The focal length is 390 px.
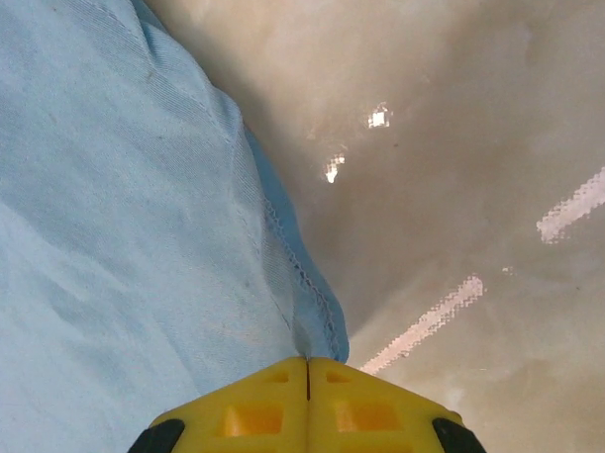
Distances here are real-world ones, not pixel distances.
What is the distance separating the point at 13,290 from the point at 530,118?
197 millimetres

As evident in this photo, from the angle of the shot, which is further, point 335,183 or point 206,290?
point 206,290

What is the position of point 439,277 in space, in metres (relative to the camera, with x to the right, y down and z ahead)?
(0.039, 0.014, 0.110)

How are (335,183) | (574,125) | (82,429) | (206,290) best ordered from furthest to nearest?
(82,429)
(206,290)
(335,183)
(574,125)

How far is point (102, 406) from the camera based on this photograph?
0.591ft

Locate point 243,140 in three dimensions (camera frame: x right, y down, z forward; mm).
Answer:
(-16, -23, 106)

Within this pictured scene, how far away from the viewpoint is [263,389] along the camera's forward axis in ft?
0.241

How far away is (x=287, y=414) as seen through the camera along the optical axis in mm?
65

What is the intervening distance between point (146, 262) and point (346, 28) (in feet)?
0.324

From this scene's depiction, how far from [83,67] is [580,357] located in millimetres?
165

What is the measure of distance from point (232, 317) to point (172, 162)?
0.182 ft

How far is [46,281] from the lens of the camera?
154 millimetres

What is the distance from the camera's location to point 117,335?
15.6 cm

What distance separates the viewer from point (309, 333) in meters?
0.113

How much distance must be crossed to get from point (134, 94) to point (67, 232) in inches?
2.42

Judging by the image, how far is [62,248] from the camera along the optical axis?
143 mm

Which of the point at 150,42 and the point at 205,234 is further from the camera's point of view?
the point at 205,234

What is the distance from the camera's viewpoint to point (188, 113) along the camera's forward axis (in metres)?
0.110

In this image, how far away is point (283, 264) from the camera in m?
0.114

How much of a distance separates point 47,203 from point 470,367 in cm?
15.4

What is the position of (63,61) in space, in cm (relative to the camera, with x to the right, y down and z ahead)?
(-7.1, -4.9, 11.5)

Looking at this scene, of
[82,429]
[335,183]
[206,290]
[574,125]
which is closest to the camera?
[574,125]

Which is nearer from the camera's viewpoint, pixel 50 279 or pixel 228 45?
pixel 228 45
